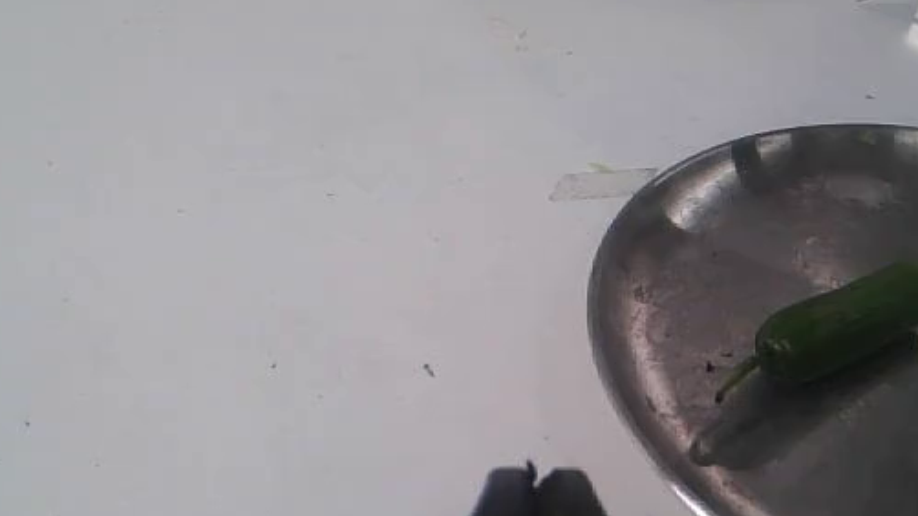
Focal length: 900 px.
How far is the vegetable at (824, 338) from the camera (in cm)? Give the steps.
True span ≈ 2.6 cm
Edge pixels: (809, 299), (838, 372)
Span in the image = sqrt((838 - 809)^2 + (372 - 299)^2) = 79 px
Distance = focal length * true span / span in the image = 900 * 2.6 / 79 = 29.6 cm
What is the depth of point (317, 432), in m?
0.284
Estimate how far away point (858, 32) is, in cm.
51.6
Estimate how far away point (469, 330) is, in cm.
32.0
